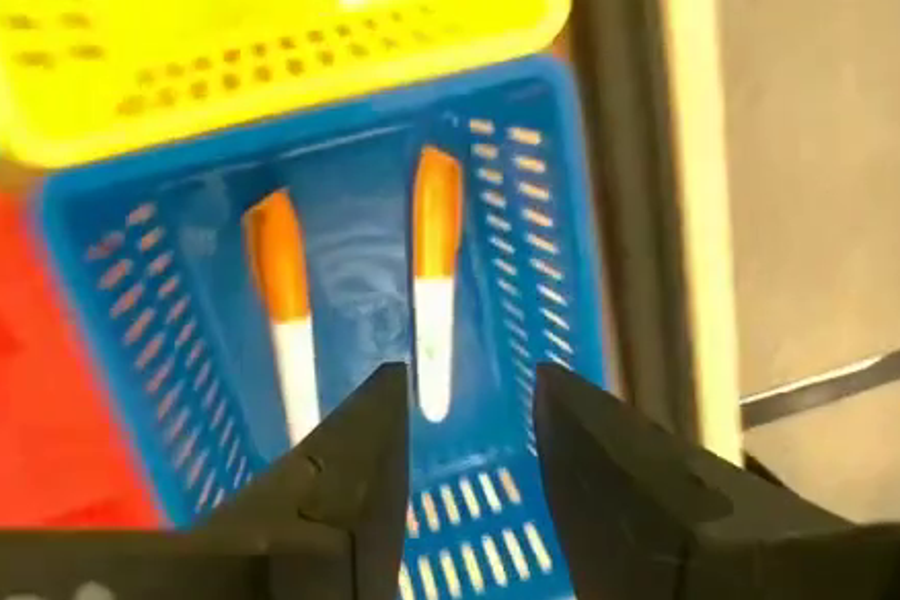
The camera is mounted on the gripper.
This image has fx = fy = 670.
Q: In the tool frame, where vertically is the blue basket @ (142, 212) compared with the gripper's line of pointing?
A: up: 0.9 cm
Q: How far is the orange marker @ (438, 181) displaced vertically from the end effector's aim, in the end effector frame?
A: up: 1.3 cm
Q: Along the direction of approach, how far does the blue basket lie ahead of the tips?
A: approximately 7.3 cm
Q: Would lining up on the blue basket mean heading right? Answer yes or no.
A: no
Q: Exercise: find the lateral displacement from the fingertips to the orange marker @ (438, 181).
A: left: 0.2 cm
